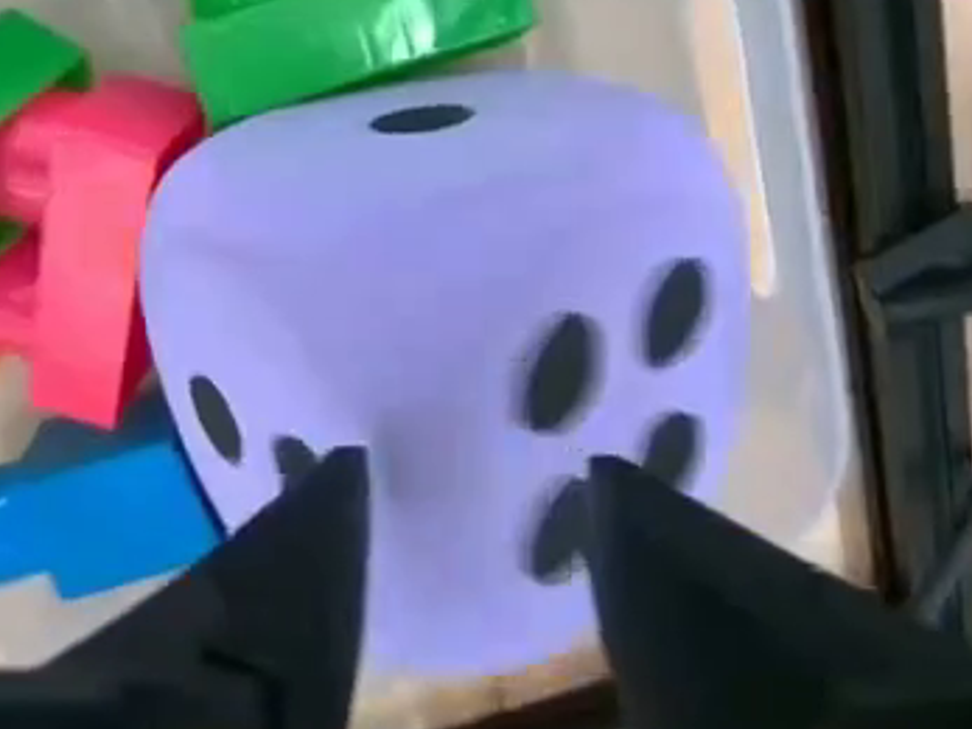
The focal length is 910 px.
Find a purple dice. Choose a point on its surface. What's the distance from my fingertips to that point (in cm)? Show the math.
Where the fingertips would meet: at (482, 486), depth ≈ 10.9 cm
Purple dice: at (435, 357), depth ≈ 11.2 cm
Ahead = object depth − fingertip depth = 11.2 − 10.9 = 0.3 cm
Right of the fingertips ≈ -0.5 cm
Down from the fingertips ≈ -1.5 cm
Distance = √(ahead² + right² + down²) = √(0.3² + (-0.5)² + (-1.5)²) = 1.6 cm
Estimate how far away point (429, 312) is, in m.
0.112
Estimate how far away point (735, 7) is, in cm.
20.3
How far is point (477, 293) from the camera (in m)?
0.112
